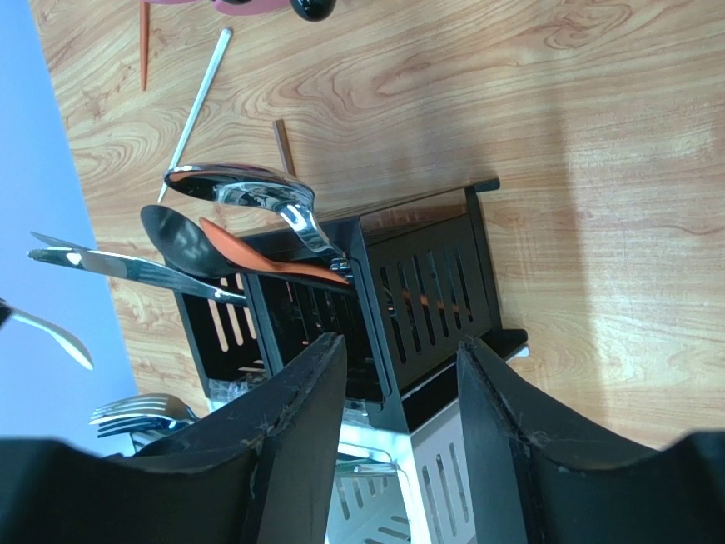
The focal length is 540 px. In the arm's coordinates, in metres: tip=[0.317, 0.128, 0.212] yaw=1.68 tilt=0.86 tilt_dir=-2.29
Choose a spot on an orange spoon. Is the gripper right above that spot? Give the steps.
Orange spoon: at (238, 252)
Where the gripper would land: (622, 227)
Offset right in the picture ≈ -0.131 m
Offset up in the picture ≈ -0.001 m
Picture right, in the arm's axes = (cos(yaw), sin(yaw)) = (cos(1.68), sin(1.68)) = (-0.109, 0.994)
Picture up, in the arm's axes = (-sin(yaw), cos(yaw)) = (-0.994, -0.109)
Move = offset right × picture right + offset up × picture up = -0.131 × (-0.109, 0.994) + (-0.001) × (-0.994, -0.109) = (0.015, -0.130) m
Target = tip + move = (0.317, 0.128) + (0.015, -0.130) = (0.332, -0.002) m
Length of the move = √(0.015² + (-0.130)²) = 0.131 m
Lined up (within 0.02 m)? 0.131 ≥ 0.02, so no
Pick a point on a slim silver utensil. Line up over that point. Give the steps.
Slim silver utensil: at (227, 33)
Where the gripper would land: (622, 227)
Offset right in the picture ≈ -0.338 m
Offset up in the picture ≈ 0.133 m
Picture right, in the arm's axes = (cos(yaw), sin(yaw)) = (cos(1.68), sin(1.68)) = (-0.109, 0.994)
Picture up, in the arm's axes = (-sin(yaw), cos(yaw)) = (-0.994, -0.109)
Move = offset right × picture right + offset up × picture up = -0.338 × (-0.109, 0.994) + 0.133 × (-0.994, -0.109) = (-0.095, -0.350) m
Target = tip + move = (0.317, 0.128) + (-0.095, -0.350) = (0.222, -0.222) m
Length of the move = √((-0.095)² + (-0.350)²) = 0.363 m
Already lined up (within 0.02 m)? 0.363 ≥ 0.02, so no
